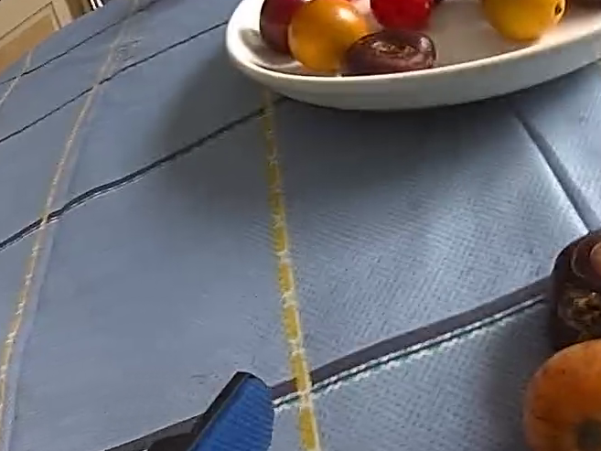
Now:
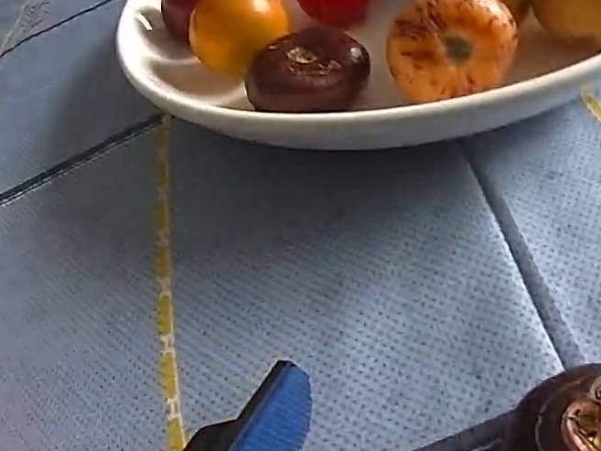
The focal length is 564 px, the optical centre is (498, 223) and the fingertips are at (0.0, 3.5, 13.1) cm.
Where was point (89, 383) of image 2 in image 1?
[212, 294]
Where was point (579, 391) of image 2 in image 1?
out of view
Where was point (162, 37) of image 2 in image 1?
[262, 49]
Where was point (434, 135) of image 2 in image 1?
[490, 90]
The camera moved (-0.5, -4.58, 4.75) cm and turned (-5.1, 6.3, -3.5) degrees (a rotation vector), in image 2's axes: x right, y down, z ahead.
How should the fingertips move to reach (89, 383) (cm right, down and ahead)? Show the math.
Same point in image 1: (212, 294)
Lens distortion: too large to triangulate
Estimated depth: about 13.3 cm
Right of the camera: about -12.4 cm
Down from the camera: about 4.9 cm
Offset = (right, down, depth) - fingertips = (-12.4, 4.9, 13.3) - (0.0, 3.5, 13.1) = (-12.4, 1.4, 0.2) cm
If I closed now, would that point be between the fingertips? no
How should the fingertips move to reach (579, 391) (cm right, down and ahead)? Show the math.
Same point in image 1: out of view, so can't triangulate
Estimated depth: about 11.7 cm
Right of the camera: about 1.8 cm
Down from the camera: about 3.6 cm
Offset = (right, down, depth) - fingertips = (1.8, 3.6, 11.7) - (0.0, 3.5, 13.1) = (1.8, 0.1, -1.4) cm
If I closed now, would that point be between the fingertips? yes
